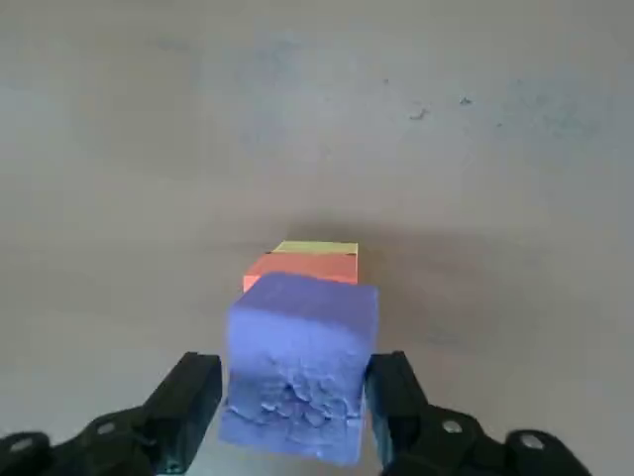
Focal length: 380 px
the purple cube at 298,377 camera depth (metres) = 0.132
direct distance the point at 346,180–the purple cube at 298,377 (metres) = 0.202
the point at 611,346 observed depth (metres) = 0.310
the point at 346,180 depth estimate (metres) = 0.308
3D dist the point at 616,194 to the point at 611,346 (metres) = 0.124
